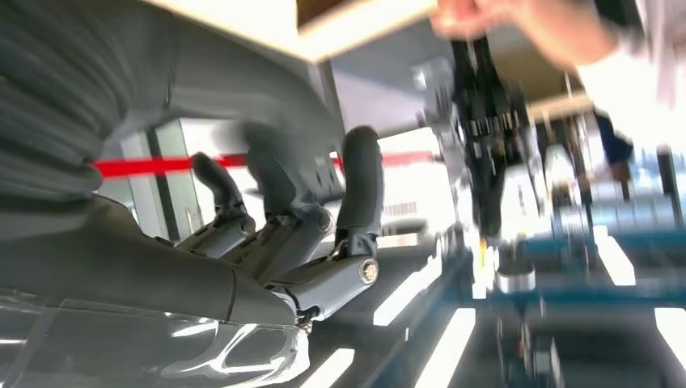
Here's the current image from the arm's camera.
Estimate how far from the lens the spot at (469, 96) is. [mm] 1901
